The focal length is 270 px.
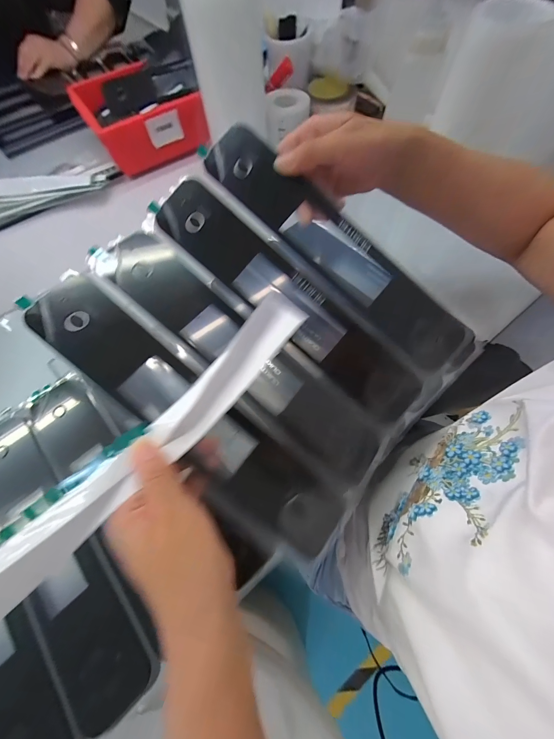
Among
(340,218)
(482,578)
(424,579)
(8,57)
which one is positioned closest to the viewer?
(482,578)

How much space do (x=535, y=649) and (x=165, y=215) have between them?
377 mm

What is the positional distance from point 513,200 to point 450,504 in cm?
32.1

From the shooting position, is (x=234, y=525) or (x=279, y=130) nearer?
(x=234, y=525)

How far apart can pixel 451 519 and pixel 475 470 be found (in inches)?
1.78

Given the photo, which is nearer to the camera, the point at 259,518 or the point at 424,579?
the point at 424,579

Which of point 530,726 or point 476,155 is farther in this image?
point 476,155

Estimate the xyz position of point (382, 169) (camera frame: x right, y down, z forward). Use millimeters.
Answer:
(105, -201, 269)

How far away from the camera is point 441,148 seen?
26.4 centimetres

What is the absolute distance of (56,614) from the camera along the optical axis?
0.252 metres

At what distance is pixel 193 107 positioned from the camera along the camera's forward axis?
0.495 m

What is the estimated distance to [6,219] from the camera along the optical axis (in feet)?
1.688

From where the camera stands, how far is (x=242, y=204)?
264 millimetres

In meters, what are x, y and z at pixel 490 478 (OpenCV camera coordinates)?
(0.157, 0.080, 0.197)

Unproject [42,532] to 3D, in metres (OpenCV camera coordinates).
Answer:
(-0.134, 0.093, 0.153)

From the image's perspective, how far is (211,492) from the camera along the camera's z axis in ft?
0.711

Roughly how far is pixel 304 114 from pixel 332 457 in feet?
2.108

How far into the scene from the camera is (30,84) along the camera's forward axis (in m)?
0.715

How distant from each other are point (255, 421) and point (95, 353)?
0.696 ft

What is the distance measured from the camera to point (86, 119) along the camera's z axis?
50.4cm

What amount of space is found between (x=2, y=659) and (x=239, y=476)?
0.268 m

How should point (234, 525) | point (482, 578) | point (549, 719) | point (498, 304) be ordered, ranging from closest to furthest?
point (549, 719) → point (482, 578) → point (234, 525) → point (498, 304)

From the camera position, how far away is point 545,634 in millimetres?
116
